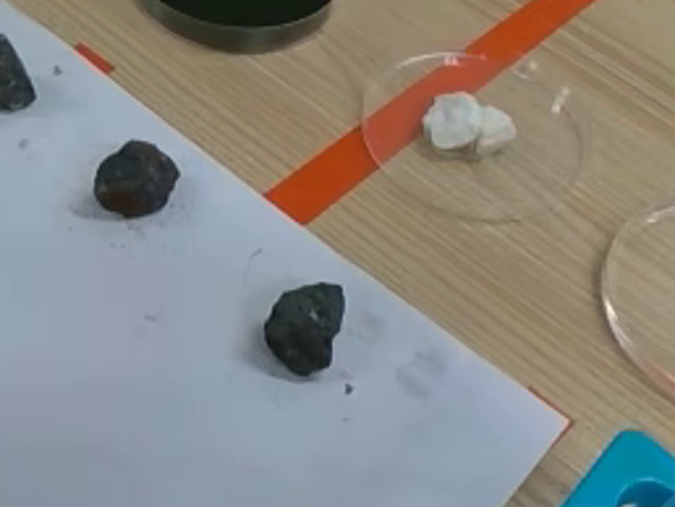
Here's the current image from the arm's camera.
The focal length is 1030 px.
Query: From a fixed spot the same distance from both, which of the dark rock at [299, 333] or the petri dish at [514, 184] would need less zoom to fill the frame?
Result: the petri dish
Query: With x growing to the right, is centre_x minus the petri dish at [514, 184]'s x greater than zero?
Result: no
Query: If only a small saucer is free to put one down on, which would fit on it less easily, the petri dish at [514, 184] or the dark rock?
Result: the petri dish
